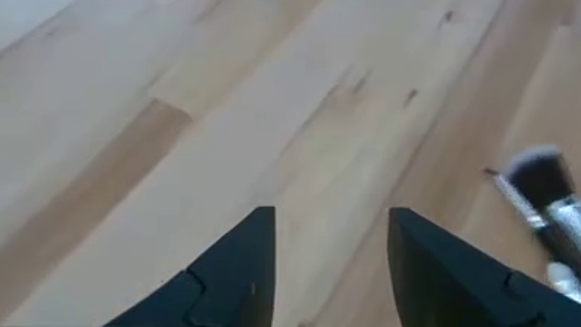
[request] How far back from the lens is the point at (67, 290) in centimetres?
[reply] 20 cm.
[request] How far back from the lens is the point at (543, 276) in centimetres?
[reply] 20 cm.
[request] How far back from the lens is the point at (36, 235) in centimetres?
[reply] 21 cm.
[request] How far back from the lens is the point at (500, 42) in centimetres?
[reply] 28 cm.
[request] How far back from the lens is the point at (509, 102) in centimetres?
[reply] 25 cm.
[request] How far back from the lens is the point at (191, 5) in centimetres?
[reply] 30 cm.
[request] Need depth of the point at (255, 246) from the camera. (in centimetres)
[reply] 8 cm.
